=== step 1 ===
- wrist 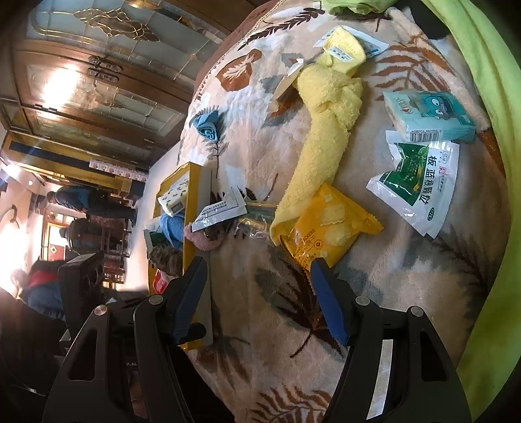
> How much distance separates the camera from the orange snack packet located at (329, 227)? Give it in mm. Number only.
148
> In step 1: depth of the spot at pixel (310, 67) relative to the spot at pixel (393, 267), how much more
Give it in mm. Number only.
29
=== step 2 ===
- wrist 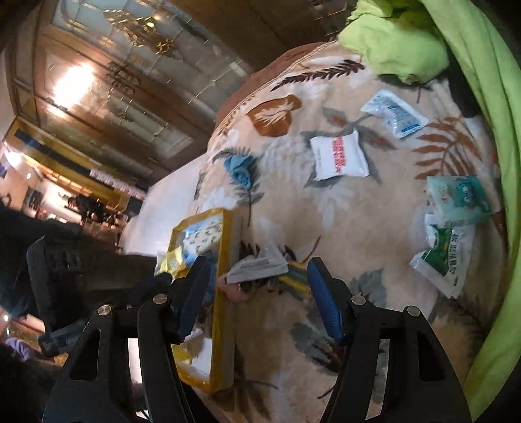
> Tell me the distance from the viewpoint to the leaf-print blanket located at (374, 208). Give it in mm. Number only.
201
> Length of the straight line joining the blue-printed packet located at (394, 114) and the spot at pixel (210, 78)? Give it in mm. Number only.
1061
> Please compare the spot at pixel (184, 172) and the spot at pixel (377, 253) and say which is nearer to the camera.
spot at pixel (377, 253)
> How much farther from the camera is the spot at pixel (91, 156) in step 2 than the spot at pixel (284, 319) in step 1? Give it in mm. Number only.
1622
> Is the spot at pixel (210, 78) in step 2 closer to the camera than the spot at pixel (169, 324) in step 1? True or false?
false
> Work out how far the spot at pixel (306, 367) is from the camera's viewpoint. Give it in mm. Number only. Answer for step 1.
156
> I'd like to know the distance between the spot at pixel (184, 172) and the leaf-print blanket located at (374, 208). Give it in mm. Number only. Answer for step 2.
1751
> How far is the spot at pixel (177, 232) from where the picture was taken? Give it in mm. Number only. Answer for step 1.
300
